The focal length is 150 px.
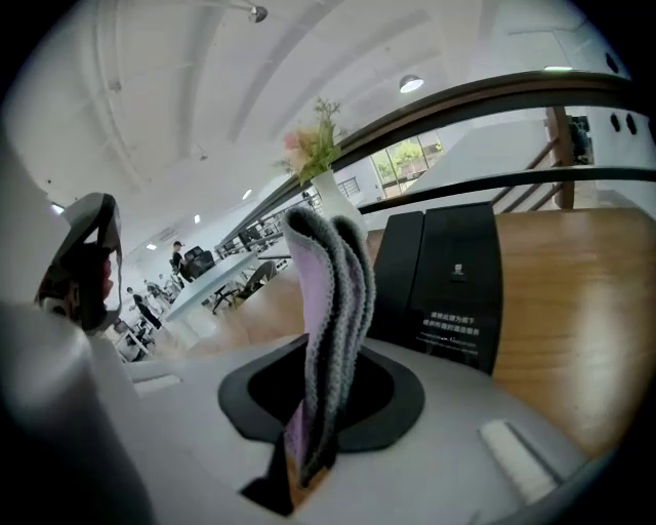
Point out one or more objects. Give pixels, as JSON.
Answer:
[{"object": "black telephone", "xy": [455, 276]}]

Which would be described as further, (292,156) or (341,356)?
(292,156)

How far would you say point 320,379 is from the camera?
2.86 inches

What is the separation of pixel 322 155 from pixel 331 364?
353 millimetres

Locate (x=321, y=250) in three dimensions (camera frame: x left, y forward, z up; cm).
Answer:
(0.3, 8.3, 0.5)

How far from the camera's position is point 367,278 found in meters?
0.085

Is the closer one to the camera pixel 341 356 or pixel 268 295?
pixel 341 356

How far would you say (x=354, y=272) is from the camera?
0.272 feet

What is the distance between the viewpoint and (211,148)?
11.052 feet

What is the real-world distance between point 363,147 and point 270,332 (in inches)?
22.56

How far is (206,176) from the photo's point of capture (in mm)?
4169

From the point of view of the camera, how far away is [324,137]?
26.2 cm

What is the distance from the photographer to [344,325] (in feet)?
0.248

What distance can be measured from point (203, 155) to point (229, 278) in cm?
490.5

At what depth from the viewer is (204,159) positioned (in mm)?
3547

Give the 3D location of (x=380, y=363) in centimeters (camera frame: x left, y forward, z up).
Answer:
(-2.7, 6.6, -5.0)

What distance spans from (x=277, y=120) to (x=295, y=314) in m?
5.703

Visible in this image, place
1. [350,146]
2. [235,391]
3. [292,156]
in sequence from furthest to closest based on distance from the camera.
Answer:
[350,146], [292,156], [235,391]
